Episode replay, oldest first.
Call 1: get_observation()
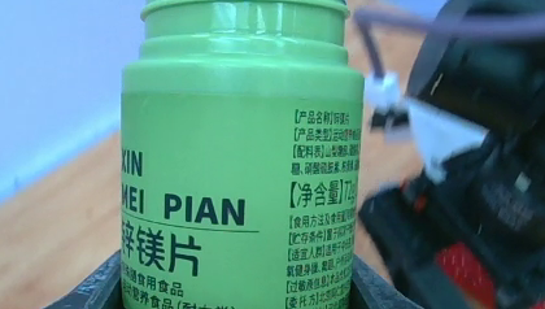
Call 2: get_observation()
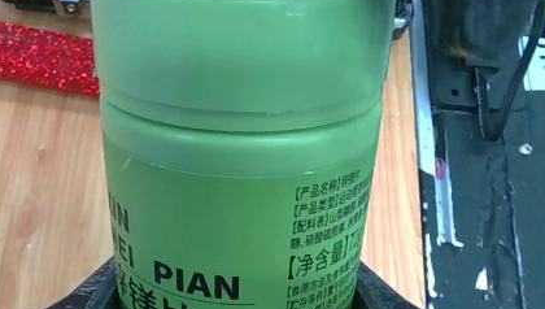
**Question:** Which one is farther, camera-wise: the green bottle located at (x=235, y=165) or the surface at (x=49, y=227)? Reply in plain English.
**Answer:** Depth comparison of the green bottle located at (x=235, y=165) and the surface at (x=49, y=227): the farther is the surface at (x=49, y=227).

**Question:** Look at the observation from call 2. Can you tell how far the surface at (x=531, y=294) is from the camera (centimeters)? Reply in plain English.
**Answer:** Relative to the camera, the surface at (x=531, y=294) sits at a depth of 37.2 cm.

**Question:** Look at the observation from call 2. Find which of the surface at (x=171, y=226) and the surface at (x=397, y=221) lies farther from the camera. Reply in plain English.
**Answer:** Of the pair the surface at (x=171, y=226) and the surface at (x=397, y=221), the one farther out is the surface at (x=397, y=221).

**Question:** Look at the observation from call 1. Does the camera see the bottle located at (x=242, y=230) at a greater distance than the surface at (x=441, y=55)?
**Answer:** no

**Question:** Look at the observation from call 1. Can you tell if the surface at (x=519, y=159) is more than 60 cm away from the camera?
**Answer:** no

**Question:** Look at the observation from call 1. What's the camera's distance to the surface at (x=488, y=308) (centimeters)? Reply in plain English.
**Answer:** The range from the camera to the surface at (x=488, y=308) is 48.7 cm.

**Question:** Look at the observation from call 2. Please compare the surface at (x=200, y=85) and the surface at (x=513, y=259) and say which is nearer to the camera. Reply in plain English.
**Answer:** Measured from the camera, the closer of the surface at (x=200, y=85) and the surface at (x=513, y=259) is the surface at (x=200, y=85).

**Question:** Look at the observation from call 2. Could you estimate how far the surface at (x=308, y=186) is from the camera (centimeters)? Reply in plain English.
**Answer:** Along the camera's viewing axis, the surface at (x=308, y=186) is 8.4 cm out.

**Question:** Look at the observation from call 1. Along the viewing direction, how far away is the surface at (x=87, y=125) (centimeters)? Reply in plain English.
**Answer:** From where the picture was taken, the surface at (x=87, y=125) is about 71.0 cm away.

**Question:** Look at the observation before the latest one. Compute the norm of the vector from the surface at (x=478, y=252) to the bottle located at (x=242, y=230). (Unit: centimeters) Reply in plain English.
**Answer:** A straight line from the surface at (x=478, y=252) to the bottle located at (x=242, y=230) would be 25.9 cm long.

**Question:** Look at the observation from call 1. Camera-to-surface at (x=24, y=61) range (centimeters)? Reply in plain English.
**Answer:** From where the picture was taken, the surface at (x=24, y=61) is about 61.7 cm away.

